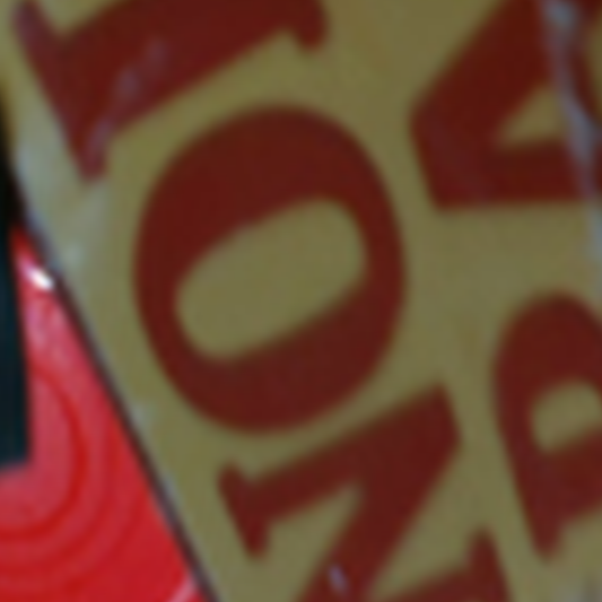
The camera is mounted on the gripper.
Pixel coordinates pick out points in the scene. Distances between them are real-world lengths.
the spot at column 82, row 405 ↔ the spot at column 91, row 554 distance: 0.03 m
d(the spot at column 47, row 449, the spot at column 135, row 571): 0.03 m
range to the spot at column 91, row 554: 0.22 m
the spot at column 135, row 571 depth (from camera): 0.22 m
